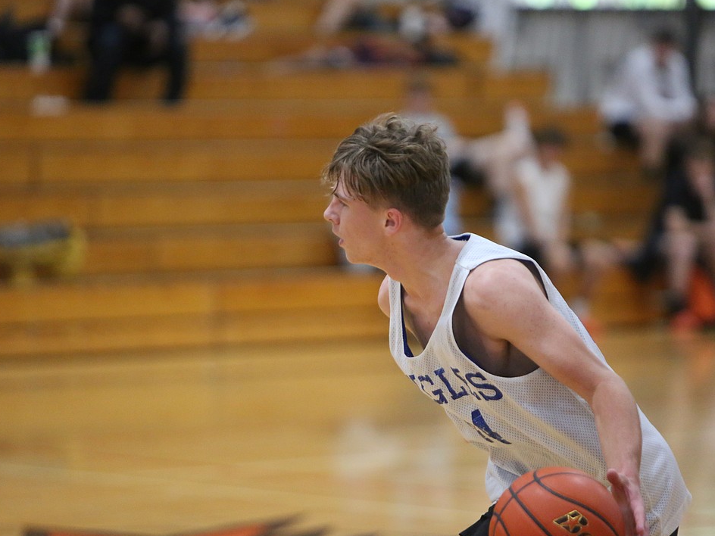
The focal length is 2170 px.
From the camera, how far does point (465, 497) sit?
828 cm

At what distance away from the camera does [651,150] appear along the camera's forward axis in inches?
848

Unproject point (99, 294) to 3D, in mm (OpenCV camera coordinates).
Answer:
(-1906, 193, 16059)

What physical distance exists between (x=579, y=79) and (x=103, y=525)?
17687 millimetres

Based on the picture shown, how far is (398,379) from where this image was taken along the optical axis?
14.3 m

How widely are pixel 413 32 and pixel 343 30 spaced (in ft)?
2.48

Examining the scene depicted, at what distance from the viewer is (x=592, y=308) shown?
1930cm

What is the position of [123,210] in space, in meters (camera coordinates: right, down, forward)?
(-1.94, -0.47, 17.95)

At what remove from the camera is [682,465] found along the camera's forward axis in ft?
30.4

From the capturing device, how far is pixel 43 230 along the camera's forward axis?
1614 cm

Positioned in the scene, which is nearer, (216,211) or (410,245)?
(410,245)

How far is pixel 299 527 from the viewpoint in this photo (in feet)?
24.7

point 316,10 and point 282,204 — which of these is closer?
point 282,204

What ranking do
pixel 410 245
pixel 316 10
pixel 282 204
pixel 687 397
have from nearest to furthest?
pixel 410 245 → pixel 687 397 → pixel 282 204 → pixel 316 10

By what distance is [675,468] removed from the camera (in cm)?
457

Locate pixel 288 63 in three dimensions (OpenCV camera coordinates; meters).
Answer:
(-0.69, -2.06, 21.92)

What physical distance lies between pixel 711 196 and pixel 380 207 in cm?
1532

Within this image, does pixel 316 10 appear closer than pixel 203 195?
No

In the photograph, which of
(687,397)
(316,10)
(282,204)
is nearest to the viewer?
(687,397)

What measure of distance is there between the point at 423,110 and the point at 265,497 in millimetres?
11066

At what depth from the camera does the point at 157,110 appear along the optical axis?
64.2 ft

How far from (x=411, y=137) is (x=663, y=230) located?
50.7ft

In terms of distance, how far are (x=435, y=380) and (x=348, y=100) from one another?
17218 millimetres
